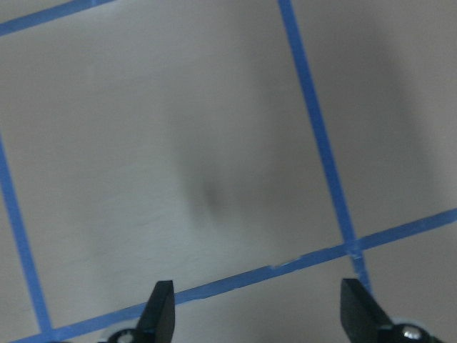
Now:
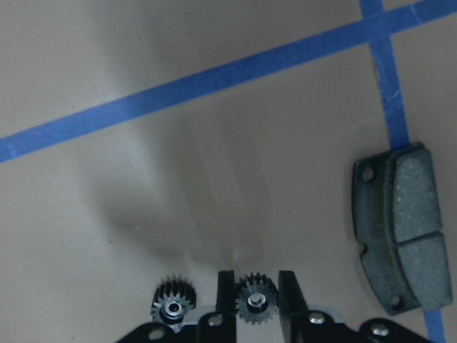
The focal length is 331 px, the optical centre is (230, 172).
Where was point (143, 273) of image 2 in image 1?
out of view
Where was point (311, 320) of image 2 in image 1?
on the gripper
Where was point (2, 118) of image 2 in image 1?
out of view
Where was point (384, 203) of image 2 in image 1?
out of view
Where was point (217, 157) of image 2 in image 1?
out of view
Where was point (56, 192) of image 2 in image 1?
out of view
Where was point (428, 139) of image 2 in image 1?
out of view
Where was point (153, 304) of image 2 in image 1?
out of view
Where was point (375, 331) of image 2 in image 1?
on the gripper
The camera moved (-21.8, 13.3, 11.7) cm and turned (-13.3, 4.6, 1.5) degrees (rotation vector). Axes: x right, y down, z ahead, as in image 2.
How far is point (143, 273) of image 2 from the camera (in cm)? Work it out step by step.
In image 1: out of view, so can't triangulate
Estimated depth ≈ 16.3 cm
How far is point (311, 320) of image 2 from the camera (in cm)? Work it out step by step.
In image 1: it moves with the camera, so can't triangulate
Estimated depth ≈ 11.2 cm
